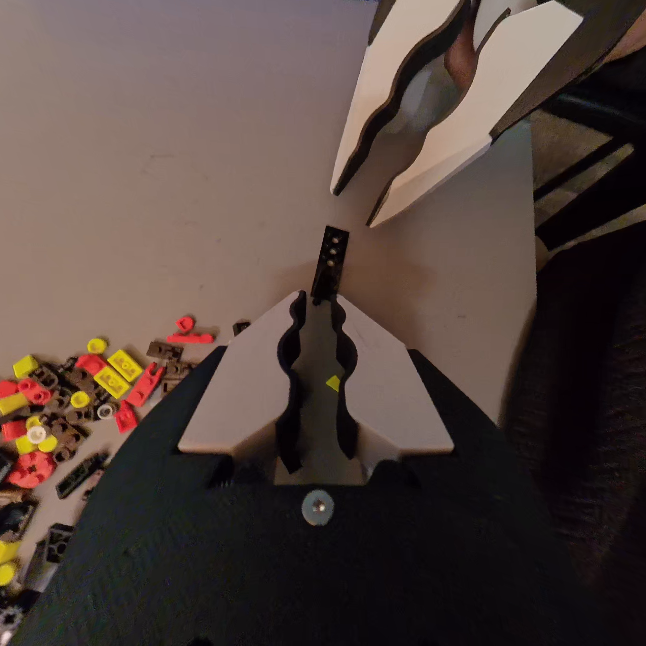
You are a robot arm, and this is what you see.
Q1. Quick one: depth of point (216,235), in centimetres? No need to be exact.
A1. 16

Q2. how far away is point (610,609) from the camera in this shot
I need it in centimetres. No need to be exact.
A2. 12

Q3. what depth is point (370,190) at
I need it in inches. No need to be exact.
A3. 7

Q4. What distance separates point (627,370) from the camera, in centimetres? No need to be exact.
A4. 13

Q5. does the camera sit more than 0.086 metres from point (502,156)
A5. Yes

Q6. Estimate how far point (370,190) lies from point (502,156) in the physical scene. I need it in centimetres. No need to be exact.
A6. 12

